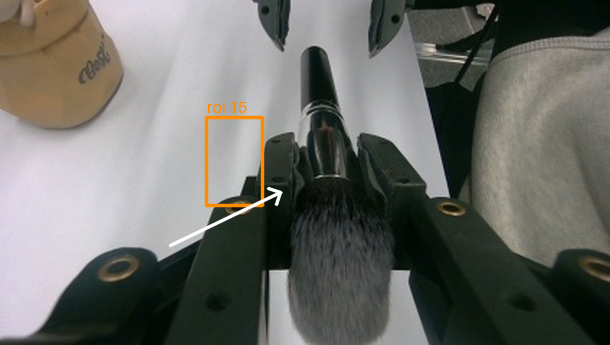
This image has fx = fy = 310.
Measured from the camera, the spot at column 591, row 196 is 216 mm away.
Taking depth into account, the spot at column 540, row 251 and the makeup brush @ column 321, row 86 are 196 mm apart.
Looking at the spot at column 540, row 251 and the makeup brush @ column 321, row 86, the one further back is the spot at column 540, row 251.
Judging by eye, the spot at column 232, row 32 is 289 mm from the camera.
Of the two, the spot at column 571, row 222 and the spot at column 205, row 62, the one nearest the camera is the spot at column 571, row 222.
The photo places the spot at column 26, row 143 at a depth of 214 mm.
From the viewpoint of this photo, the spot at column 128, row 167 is 209 mm away.
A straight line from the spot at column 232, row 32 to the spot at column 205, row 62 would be 47 mm long.
